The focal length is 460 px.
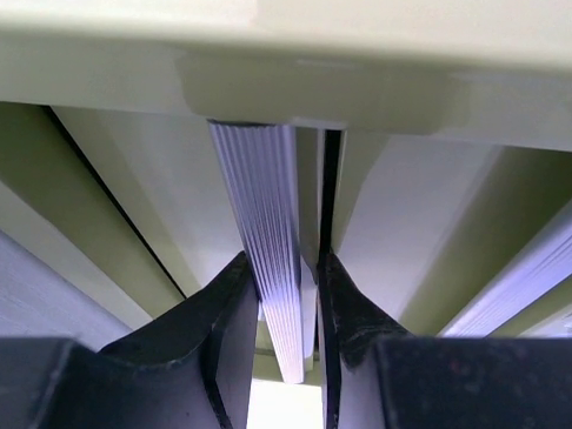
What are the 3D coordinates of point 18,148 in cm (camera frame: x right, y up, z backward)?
(-5.6, 1.4, -9.8)

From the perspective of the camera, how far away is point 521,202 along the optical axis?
0.097 m

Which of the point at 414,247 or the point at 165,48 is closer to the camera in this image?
the point at 165,48

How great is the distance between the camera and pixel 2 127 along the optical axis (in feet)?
0.304

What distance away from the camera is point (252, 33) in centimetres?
5.4

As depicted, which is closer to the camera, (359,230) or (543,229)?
(543,229)

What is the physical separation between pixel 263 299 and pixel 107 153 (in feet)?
0.171

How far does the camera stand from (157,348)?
0.244 ft

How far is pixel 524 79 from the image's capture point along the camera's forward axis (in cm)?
5.3

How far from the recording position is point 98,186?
5.15 inches

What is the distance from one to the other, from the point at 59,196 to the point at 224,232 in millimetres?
48

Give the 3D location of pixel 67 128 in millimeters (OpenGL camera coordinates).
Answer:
(-50, 20, -107)

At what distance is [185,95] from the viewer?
0.064 m

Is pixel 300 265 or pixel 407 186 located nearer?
pixel 407 186

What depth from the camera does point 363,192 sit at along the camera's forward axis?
0.359ft

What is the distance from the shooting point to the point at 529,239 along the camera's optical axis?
96 mm

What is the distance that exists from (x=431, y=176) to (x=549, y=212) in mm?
24

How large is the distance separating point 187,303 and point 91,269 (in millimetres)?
57

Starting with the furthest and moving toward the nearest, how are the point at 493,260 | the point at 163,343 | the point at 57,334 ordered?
1. the point at 57,334
2. the point at 493,260
3. the point at 163,343

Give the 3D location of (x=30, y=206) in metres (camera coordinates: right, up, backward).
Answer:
(-0.057, 0.002, -0.105)

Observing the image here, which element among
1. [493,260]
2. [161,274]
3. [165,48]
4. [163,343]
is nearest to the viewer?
[165,48]

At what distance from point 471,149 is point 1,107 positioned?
92 millimetres
